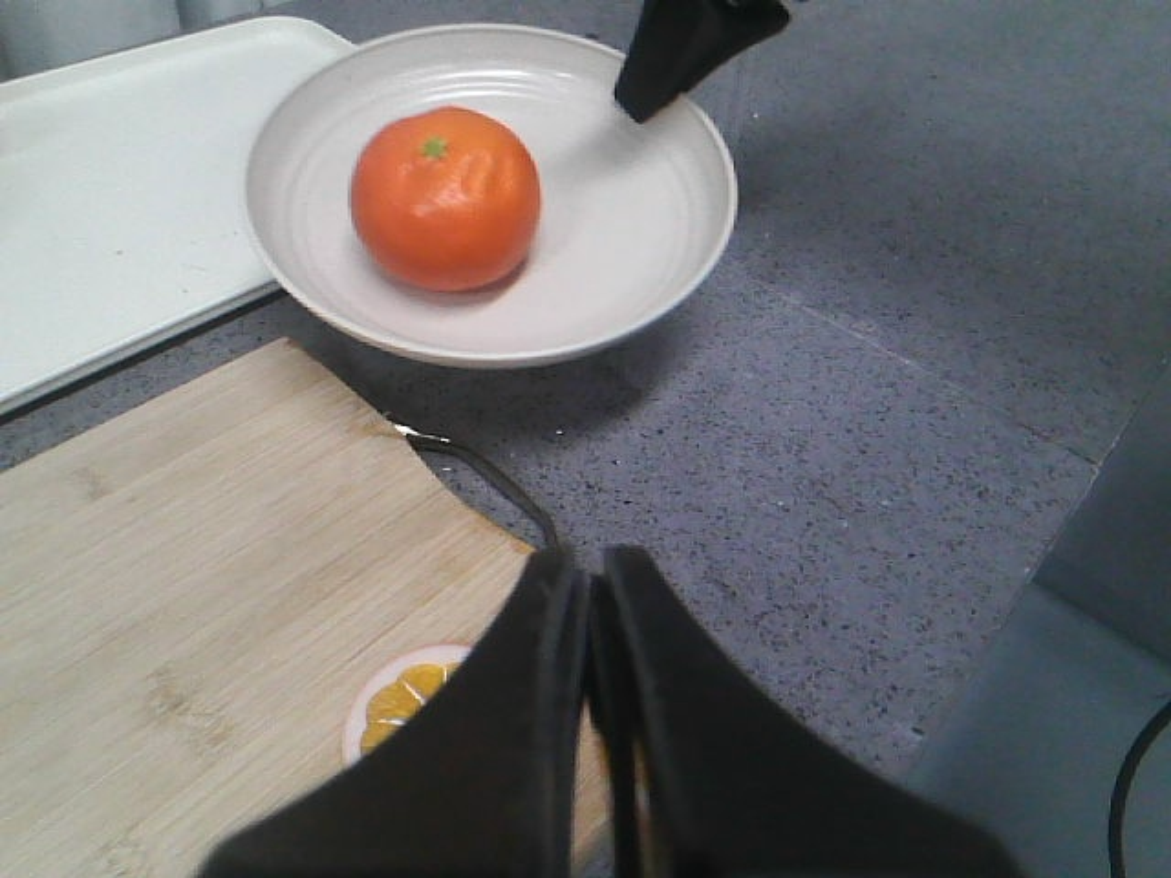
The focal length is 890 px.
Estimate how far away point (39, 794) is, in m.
0.251
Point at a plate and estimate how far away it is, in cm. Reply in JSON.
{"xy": [623, 240], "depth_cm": 38.5}
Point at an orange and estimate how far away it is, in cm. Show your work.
Location: (447, 196)
Edges: (352, 199), (540, 199)
Apparent size = 540 - 352 = 188 px
Real size ~ 7.2 cm
Depth = focal length * real size / apparent size = 890 * 7.2 / 188 = 34.1 cm
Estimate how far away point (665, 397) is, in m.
0.403
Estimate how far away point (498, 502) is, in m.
0.354
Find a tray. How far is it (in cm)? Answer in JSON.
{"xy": [108, 202], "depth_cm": 47.3}
